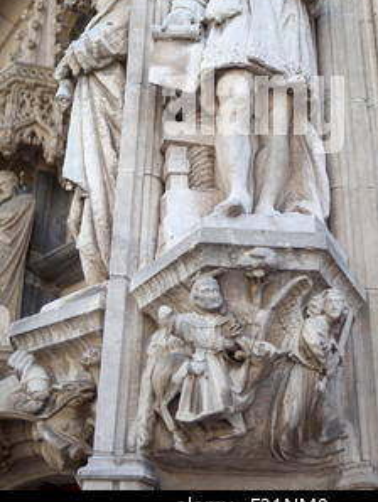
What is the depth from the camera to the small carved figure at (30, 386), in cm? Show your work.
Edge pixels: (27, 352), (33, 414)
True size across the view ≈ 33.9 cm
Apparent size = √((33 - 27)² + (414 - 352)²) = 62 px
Focal length ≈ 840 px
Depth = focal length · true size / apparent size = 840 · 33.9 / 62 = 459.3 cm
